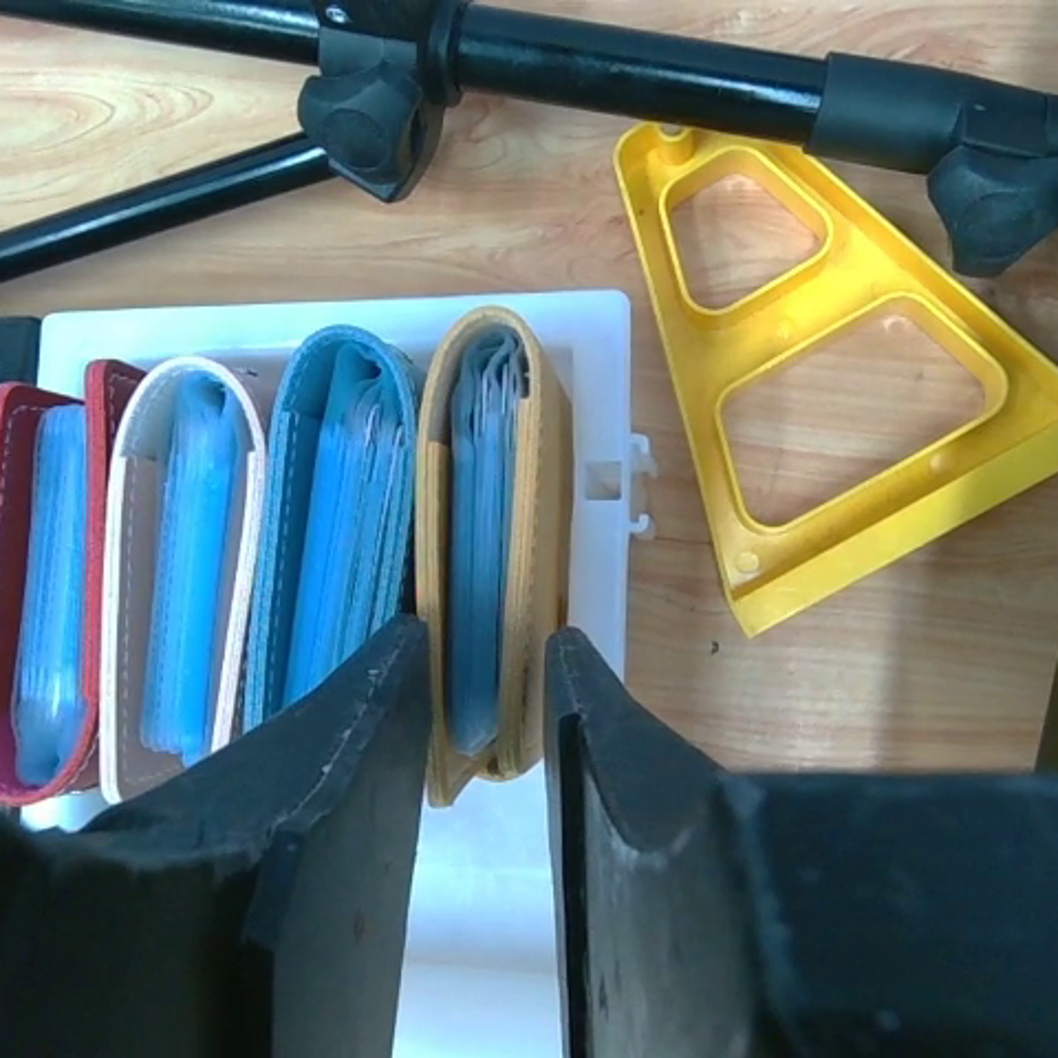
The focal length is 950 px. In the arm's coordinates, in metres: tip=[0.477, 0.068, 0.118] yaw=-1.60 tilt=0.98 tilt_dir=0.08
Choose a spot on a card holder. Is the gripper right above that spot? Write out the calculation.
Card holder: at (494, 406)
Going straight down, the gripper lands at: (483, 638)
Offset right in the image ≈ 0.002 m
Offset up in the image ≈ 0.036 m
Image right, in the arm's axes = (cos(yaw), sin(yaw)) = (cos(-1.60), sin(-1.60)) = (-0.029, -1.000)
Image up, in the arm's axes = (-sin(yaw), cos(yaw)) = (1.000, -0.029)
Move = offset right · image right + offset up · image up = 0.002 · (-0.029, -1.000) + 0.036 · (1.000, -0.029) = (0.036, -0.003) m
Target = tip + move = (0.477, 0.068) + (0.036, -0.003) = (0.513, 0.065) m
Length of the move = √(0.036² + (-0.003)²) = 0.036 m
Lined up (within 0.02 m)? 0.036 ≥ 0.02, so no
